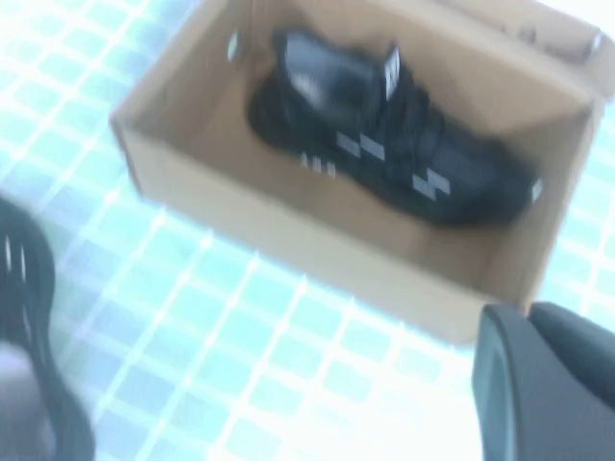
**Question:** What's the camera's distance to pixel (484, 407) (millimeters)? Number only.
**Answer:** 116

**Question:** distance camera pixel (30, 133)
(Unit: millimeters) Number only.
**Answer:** 546

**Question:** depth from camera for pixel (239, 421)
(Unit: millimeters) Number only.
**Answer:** 470

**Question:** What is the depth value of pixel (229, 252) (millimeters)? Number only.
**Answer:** 523

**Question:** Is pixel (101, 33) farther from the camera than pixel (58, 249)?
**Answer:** yes

